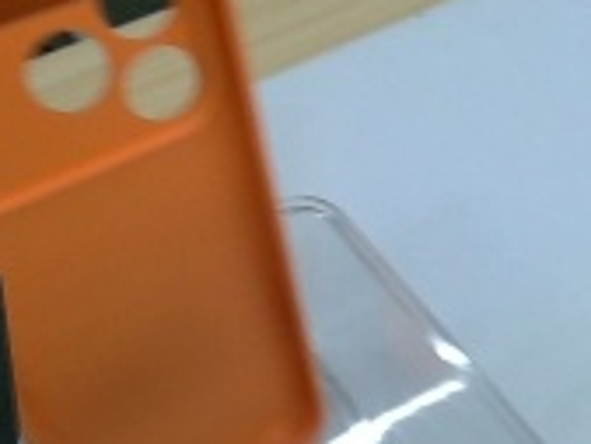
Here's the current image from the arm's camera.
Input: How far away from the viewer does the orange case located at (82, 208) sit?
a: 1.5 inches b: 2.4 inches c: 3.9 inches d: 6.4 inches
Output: d: 6.4 inches
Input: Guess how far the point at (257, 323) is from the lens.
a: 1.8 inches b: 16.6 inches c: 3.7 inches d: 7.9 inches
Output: d: 7.9 inches
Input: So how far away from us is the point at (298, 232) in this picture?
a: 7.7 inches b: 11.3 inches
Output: b: 11.3 inches
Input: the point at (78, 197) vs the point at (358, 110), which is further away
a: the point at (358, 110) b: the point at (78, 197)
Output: a: the point at (358, 110)
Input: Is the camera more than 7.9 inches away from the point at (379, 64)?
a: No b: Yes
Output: b: Yes
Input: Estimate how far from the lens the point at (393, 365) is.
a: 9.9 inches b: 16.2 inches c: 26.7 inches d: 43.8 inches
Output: a: 9.9 inches
